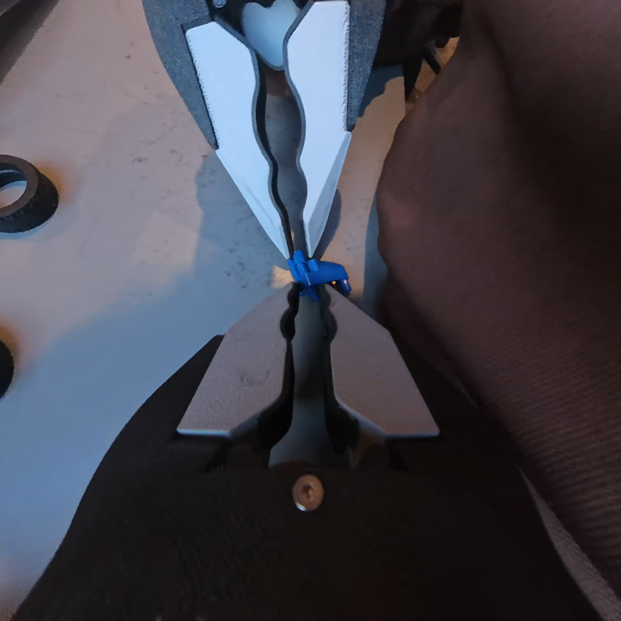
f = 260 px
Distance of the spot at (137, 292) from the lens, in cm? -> 15.0 centimetres
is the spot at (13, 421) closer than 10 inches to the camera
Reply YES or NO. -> YES
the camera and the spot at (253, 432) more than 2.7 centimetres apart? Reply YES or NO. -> YES
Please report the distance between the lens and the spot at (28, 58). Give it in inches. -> 7.2 inches
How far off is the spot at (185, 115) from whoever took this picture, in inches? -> 7.3 inches
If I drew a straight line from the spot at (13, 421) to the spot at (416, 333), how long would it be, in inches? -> 7.8 inches
